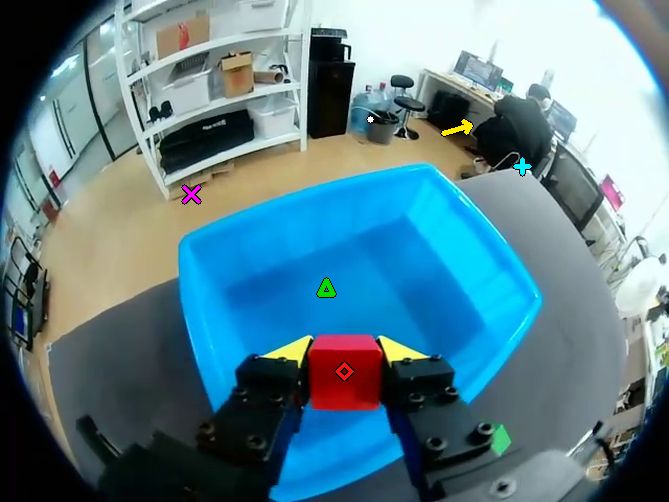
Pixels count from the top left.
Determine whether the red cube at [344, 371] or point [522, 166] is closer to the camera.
the red cube at [344, 371]
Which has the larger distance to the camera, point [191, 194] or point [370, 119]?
point [370, 119]
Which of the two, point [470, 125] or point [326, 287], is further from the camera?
point [470, 125]
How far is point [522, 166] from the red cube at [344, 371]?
672 millimeters
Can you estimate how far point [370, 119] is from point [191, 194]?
1481 millimeters
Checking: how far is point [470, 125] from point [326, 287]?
2932 millimeters
